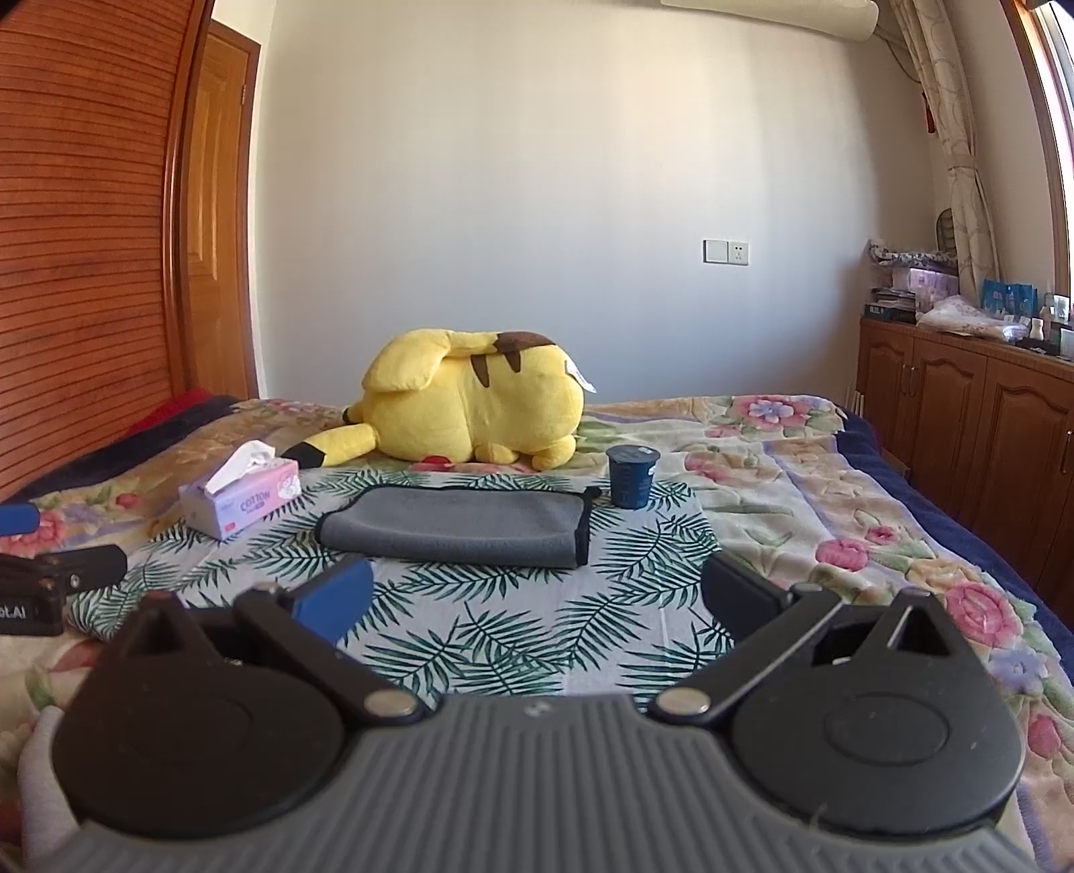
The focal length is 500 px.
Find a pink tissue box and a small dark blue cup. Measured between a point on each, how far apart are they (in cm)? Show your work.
Pink tissue box: at (221, 514), depth ~ 49.4 cm
Small dark blue cup: at (631, 465), depth ~ 59.2 cm
Difference across the image ~ 48.7 cm
Depth difference = 59.2 - 49.4 = 9.8 cm
Total distance = sqrt(difference across the image**2 + depth difference**2) = sqrt(48.7**2 + 9.8**2) = 49.7 cm
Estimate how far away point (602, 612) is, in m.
0.41
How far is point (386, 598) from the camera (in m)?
0.42
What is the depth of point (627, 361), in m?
1.78
